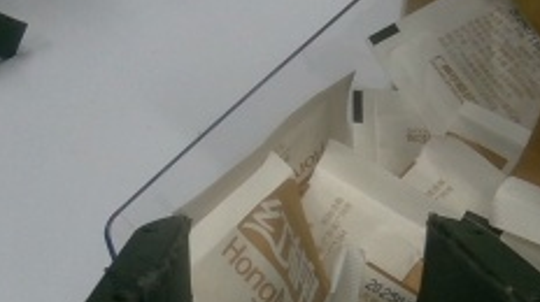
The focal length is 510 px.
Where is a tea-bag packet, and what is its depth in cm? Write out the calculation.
Location: (464, 52)
Endpoints: (412, 105), (529, 24)
Apparent span = √((529 − 412)² + (105 − 24)²) = 142 px
Real span ≈ 4.5 cm
Depth = focal length × real span ÷ apparent span = 510 × 4.5 ÷ 142 = 16.2 cm
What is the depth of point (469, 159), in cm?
13.2
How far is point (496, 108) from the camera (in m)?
0.147
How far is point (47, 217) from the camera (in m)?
0.214
